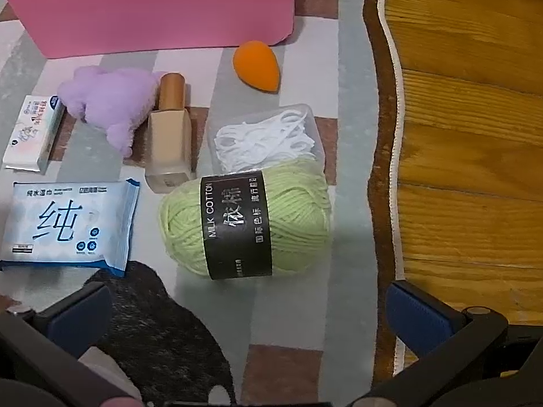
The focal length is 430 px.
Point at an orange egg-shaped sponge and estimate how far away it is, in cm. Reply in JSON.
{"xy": [254, 60], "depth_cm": 37.1}
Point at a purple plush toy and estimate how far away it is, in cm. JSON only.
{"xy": [114, 101], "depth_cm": 35.1}
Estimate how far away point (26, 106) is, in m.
0.37
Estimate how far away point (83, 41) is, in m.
0.40
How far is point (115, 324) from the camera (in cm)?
30.5
